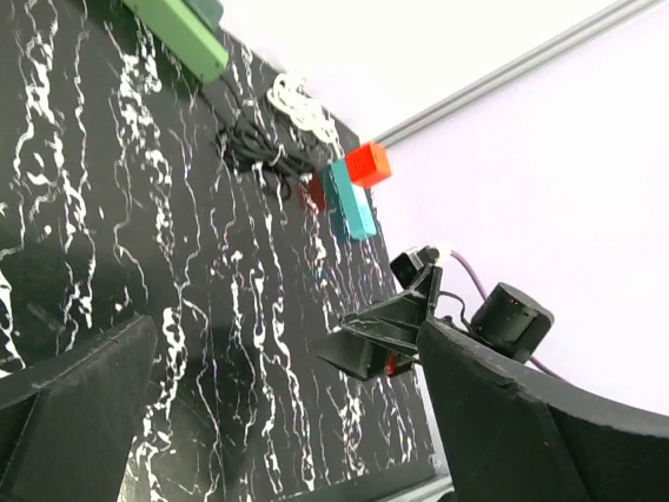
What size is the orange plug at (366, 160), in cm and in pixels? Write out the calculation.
Real size ≈ 7.4 cm
Edges: (362, 146), (374, 184)
Apparent size = √((374 − 362)² + (184 − 146)²) = 40 px
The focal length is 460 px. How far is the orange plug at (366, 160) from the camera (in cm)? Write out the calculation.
Depth = focal length × real size / apparent size = 460 × 7.4 / 40 = 85.1 cm
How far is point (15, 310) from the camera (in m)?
0.352
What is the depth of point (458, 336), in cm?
12.8
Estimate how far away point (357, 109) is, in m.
0.987
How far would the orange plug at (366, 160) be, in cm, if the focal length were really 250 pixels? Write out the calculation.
Depth = focal length × real size / apparent size = 250 × 7.4 / 40 = 46.2 cm
